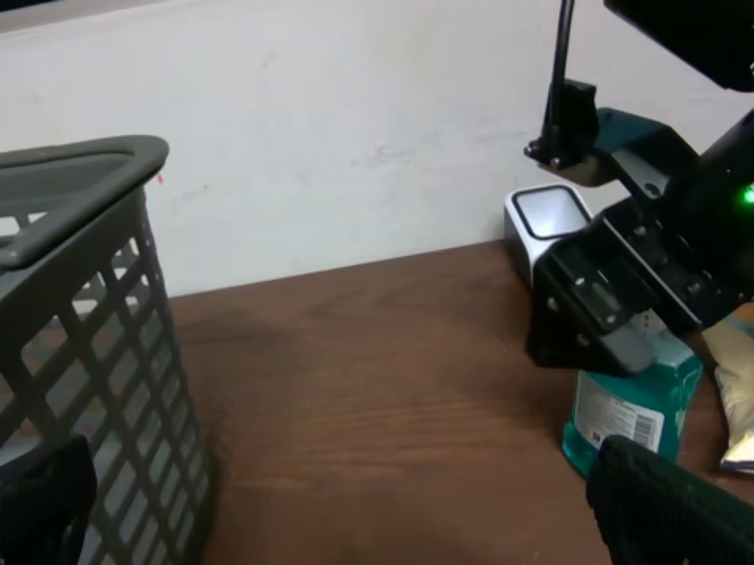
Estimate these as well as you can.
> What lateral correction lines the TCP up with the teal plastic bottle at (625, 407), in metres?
I'd say 0.180 metres to the right.
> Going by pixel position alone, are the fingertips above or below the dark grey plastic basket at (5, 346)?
The fingertips appear below the dark grey plastic basket at (5, 346) in the photo.
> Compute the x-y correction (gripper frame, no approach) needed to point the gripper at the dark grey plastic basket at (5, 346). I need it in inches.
Move 4.6 inches to the left and 1.0 inches down.
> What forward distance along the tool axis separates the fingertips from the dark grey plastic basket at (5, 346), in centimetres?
About 7.9 centimetres.
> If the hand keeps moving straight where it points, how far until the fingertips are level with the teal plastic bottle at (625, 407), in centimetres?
Still 18.0 centimetres.
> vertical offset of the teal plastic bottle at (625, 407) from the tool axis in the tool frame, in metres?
In gripper coordinates, the vertical correction needed to align with the teal plastic bottle at (625, 407) is 0.137 metres down.
